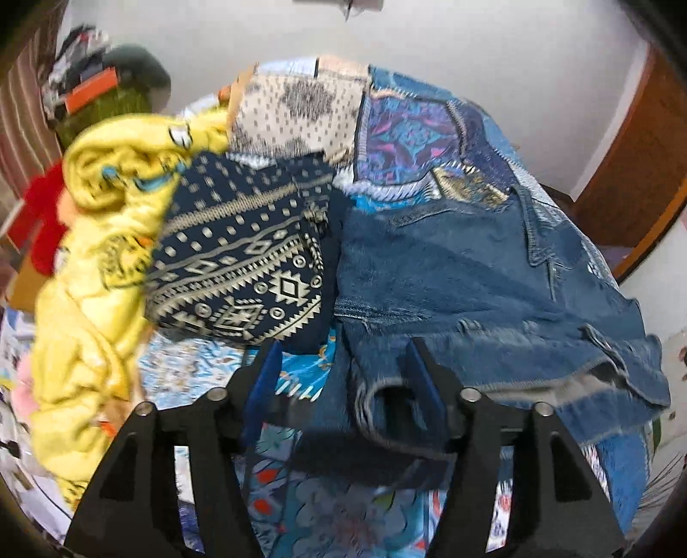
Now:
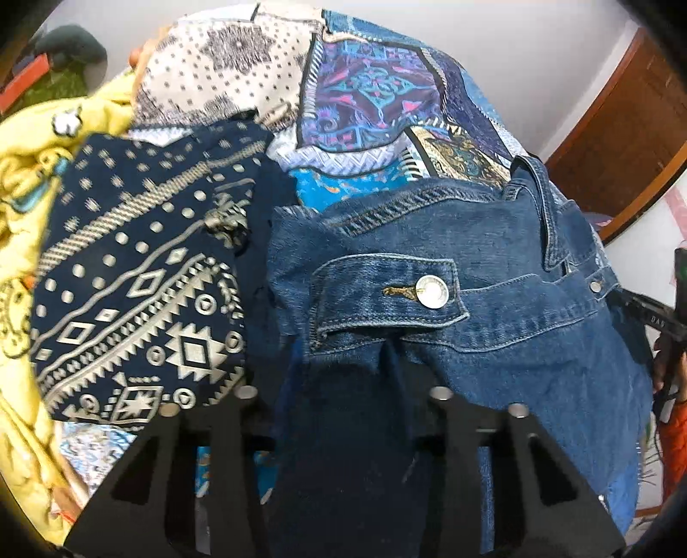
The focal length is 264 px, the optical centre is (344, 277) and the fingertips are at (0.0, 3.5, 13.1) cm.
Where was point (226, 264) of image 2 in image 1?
[315, 239]
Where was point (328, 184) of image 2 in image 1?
[376, 205]
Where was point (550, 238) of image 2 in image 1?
[531, 240]
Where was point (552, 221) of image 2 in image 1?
[534, 229]
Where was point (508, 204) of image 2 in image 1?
[494, 215]
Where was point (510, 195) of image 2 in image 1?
[497, 210]
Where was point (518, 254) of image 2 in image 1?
[504, 250]
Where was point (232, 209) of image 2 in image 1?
[318, 211]
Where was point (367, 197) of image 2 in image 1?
[401, 209]
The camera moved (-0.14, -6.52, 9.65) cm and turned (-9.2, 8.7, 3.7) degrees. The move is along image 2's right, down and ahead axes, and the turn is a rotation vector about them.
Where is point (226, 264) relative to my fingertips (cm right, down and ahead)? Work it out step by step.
In image 1: (315, 239)
Lens distortion: small
Corrected for the turn = (315, 239) rotated by (9.2, -8.7, -3.7) degrees = (267, 196)
Disparity in y = 196 - 264 = -68 px
Pixels from centre = 196 - 277 = -81 px
Depth = (focal length * move down - pixels from centre * move ahead) / disparity = (264 * (-6.52) - (-81) * 9.65) / (-68) = (-1721.28 - (-781.65)) / (-68) = -939.63 / (-68) = 13.8 cm
Right of the camera ≈ -6.6 cm
Down from the camera ≈ -0.7 cm
Offset = (right, down, depth) - fingertips = (-6.6, -0.7, 13.8) - (0.0, 3.5, 13.1) = (-6.6, -4.2, 0.7) cm
Is that point where the fingertips would close? no
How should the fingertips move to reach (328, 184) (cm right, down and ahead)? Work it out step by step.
In image 1: (376, 205)
Lens distortion: small
Corrected for the turn = (376, 205) rotated by (9.2, -8.7, -3.7) degrees = (330, 157)
Disparity in y = 157 - 184 = -27 px
Pixels from centre = 157 - 277 = -120 px
Depth = (focal length * move down - pixels from centre * move ahead) / disparity = (264 * (-6.52) - (-120) * 9.65) / (-27) = (-1721.28 - (-1158)) / (-27) = -563.28 / (-27) = 20.9 cm
Right of the camera ≈ -1.3 cm
Down from the camera ≈ -7.7 cm
Offset = (right, down, depth) - fingertips = (-1.3, -7.7, 20.9) - (0.0, 3.5, 13.1) = (-1.3, -11.2, 7.8) cm
Is that point where the fingertips would close? no
